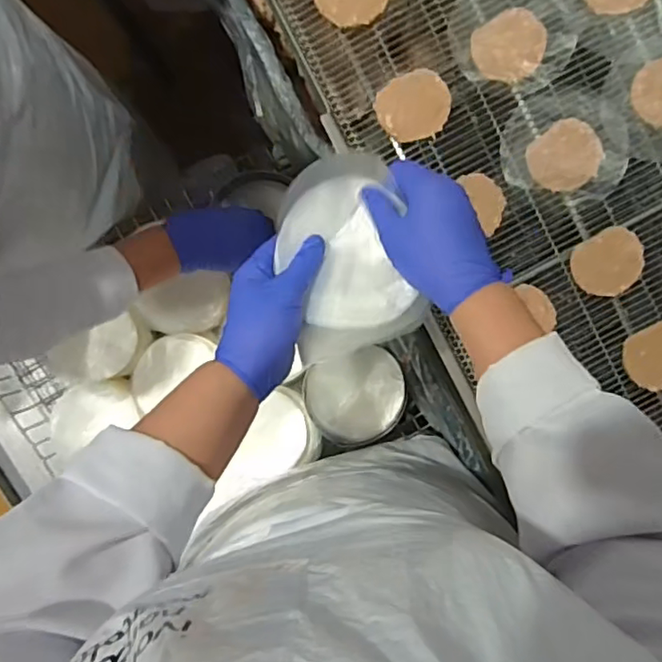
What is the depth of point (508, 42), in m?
0.554
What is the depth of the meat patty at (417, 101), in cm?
56.4
